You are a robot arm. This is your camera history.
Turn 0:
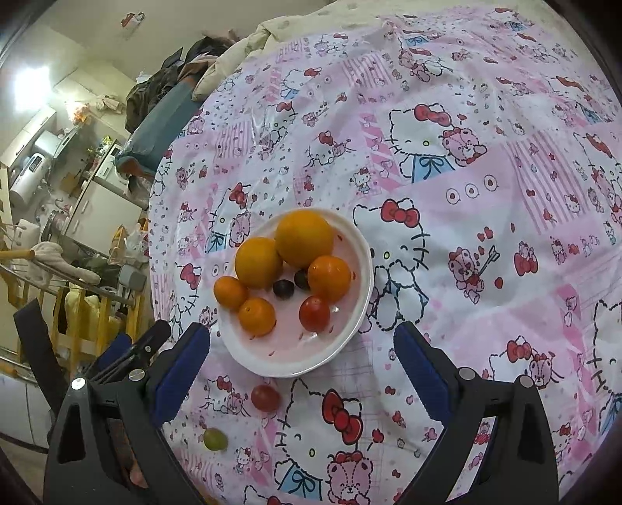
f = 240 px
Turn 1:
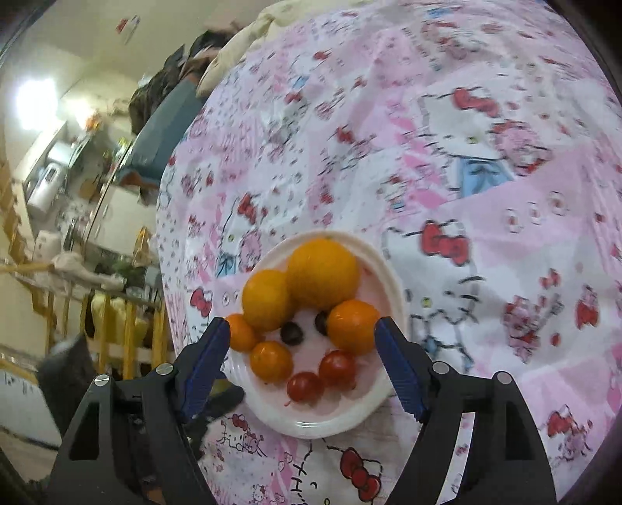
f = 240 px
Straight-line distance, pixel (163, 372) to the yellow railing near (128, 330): 1.73 metres.
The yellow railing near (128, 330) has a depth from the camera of 1.29 metres.
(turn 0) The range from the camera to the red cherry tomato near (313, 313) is 0.22 metres.
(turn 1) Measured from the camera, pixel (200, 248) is 0.38 metres away.
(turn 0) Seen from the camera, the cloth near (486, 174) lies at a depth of 0.18 metres.
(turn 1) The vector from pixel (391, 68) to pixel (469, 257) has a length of 0.27 metres.
